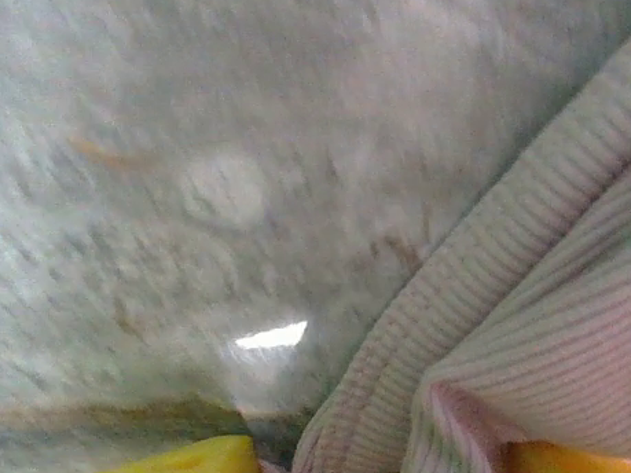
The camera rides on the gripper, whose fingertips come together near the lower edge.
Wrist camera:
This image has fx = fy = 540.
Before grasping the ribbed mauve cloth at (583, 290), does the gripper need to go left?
nope
